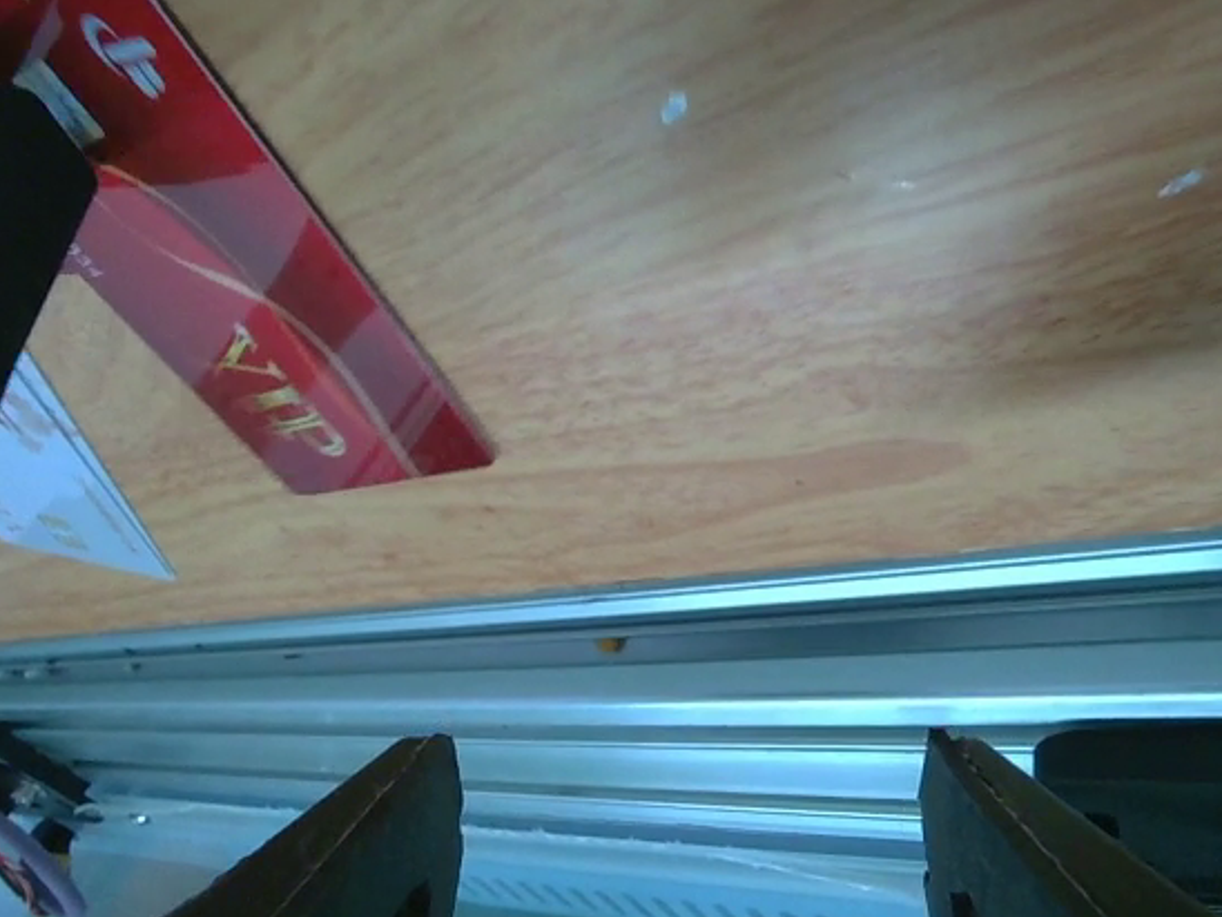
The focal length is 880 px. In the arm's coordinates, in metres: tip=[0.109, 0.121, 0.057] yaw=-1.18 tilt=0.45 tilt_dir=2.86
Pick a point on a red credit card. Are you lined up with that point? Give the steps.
Red credit card: at (204, 244)
Spot straight below the gripper: (794, 454)
Error right in the picture ≈ -0.093 m
Error up in the picture ≈ 0.022 m
Picture right, in the arm's axes = (cos(yaw), sin(yaw)) = (cos(-1.18), sin(-1.18)) = (0.381, -0.925)
Picture up, in the arm's axes = (-sin(yaw), cos(yaw)) = (0.925, 0.381)
Move = error right × picture right + error up × picture up = -0.093 × (0.381, -0.925) + 0.022 × (0.925, 0.381) = (-0.015, 0.094) m
Target = tip + move = (0.109, 0.121) + (-0.015, 0.094) = (0.094, 0.215) m
Distance to move = √((-0.015)² + 0.094²) = 0.095 m
Lined up (within 0.02 m)? 0.095 ≥ 0.02, so no
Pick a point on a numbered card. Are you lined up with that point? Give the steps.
Numbered card: at (50, 498)
Spot straight below the gripper: (794, 454)
Error right in the picture ≈ -0.173 m
Error up in the picture ≈ -0.057 m
Picture right, in the arm's axes = (cos(yaw), sin(yaw)) = (cos(-1.18), sin(-1.18)) = (0.381, -0.925)
Picture up, in the arm's axes = (-sin(yaw), cos(yaw)) = (0.925, 0.381)
Move = error right × picture right + error up × picture up = -0.173 × (0.381, -0.925) + (-0.057) × (0.925, 0.381) = (-0.119, 0.138) m
Target = tip + move = (0.109, 0.121) + (-0.119, 0.138) = (-0.010, 0.259) m
Distance to move = √((-0.119)² + 0.138²) = 0.182 m
Lined up (within 0.02 m)? 0.182 ≥ 0.02, so no
